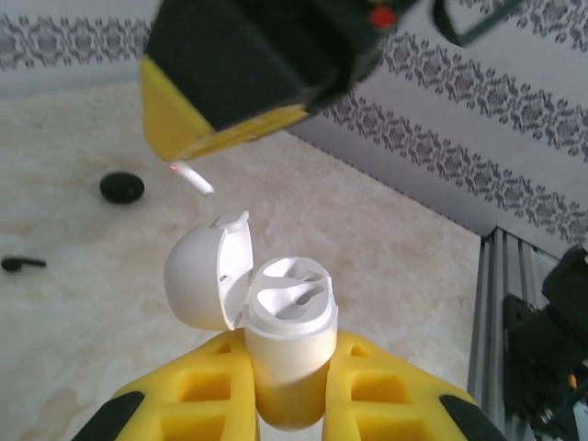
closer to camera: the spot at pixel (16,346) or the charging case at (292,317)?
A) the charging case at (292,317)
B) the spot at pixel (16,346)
A

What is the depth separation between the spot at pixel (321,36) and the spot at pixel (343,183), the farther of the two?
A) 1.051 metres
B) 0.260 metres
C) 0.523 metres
C

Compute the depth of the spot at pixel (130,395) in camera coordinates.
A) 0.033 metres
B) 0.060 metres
B

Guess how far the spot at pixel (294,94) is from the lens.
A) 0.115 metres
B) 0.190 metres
A

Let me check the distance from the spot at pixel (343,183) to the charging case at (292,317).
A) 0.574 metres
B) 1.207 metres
A

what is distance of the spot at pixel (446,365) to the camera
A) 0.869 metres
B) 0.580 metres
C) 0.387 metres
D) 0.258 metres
C

